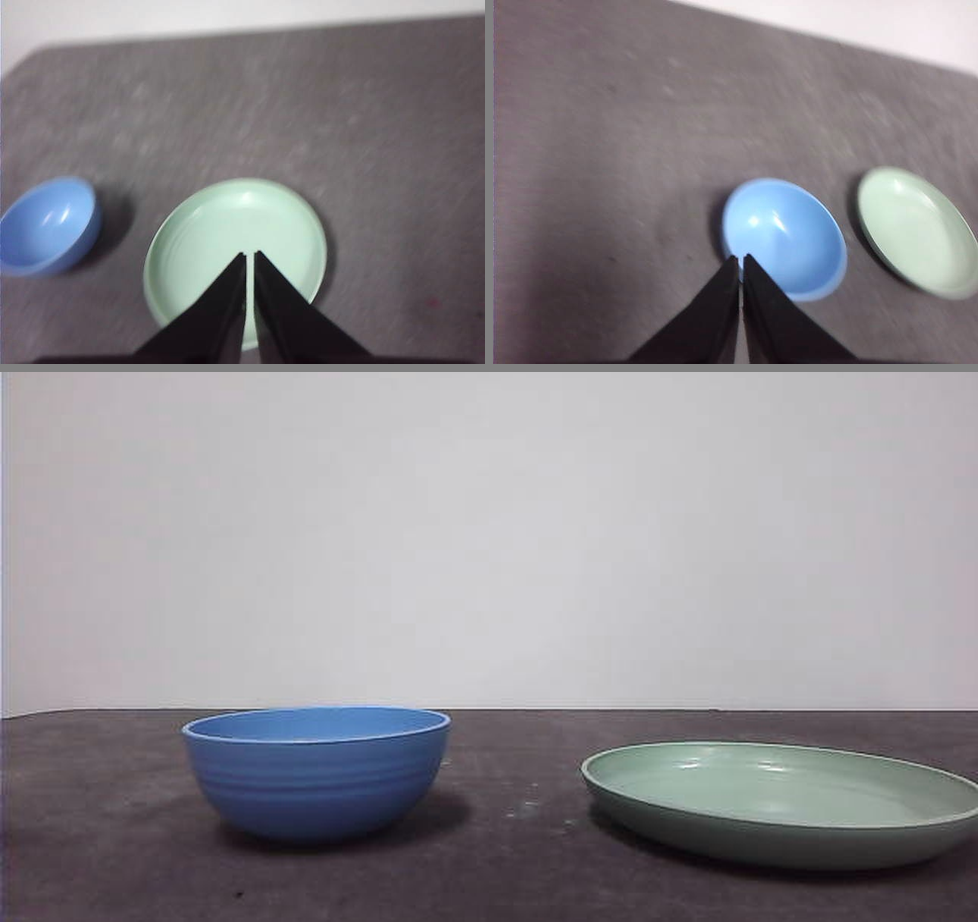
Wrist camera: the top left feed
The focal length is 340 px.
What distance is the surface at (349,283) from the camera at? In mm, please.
351 millimeters
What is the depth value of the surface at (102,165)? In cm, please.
55.0 centimeters
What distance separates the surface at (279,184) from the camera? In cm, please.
45.4 centimeters
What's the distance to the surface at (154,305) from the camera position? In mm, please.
358 millimeters
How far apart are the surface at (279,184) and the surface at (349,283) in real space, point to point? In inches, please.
6.2 inches
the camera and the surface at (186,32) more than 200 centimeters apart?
no
